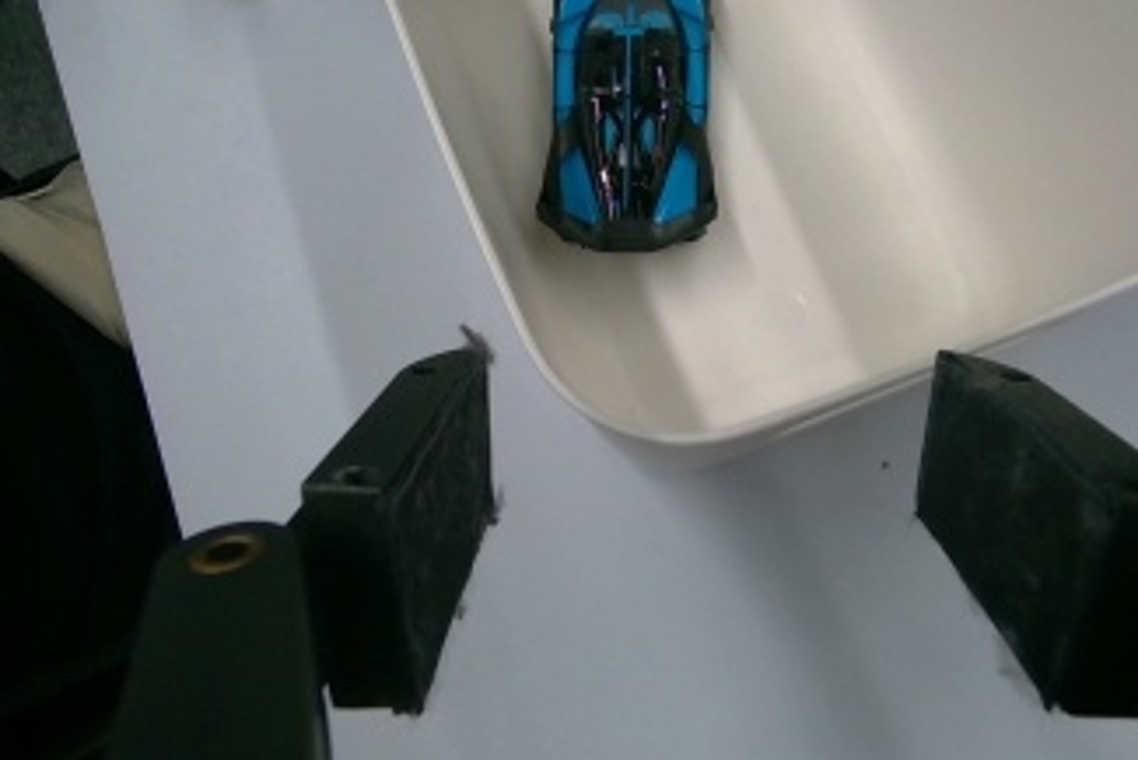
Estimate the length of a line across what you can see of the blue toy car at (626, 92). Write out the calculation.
Real size ~ 6.1 cm
Edges: (554, 92), (709, 92)
Apparent size = 709 - 554 = 155 px
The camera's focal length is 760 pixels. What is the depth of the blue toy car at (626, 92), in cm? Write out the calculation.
Depth = focal length * real size / apparent size = 760 * 6.1 / 155 = 29.9 cm
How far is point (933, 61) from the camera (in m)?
0.311
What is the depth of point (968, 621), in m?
0.279
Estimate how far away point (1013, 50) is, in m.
0.269
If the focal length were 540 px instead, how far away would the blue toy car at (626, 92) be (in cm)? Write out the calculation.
Depth = focal length * real size / apparent size = 540 * 6.1 / 155 = 21.3 cm
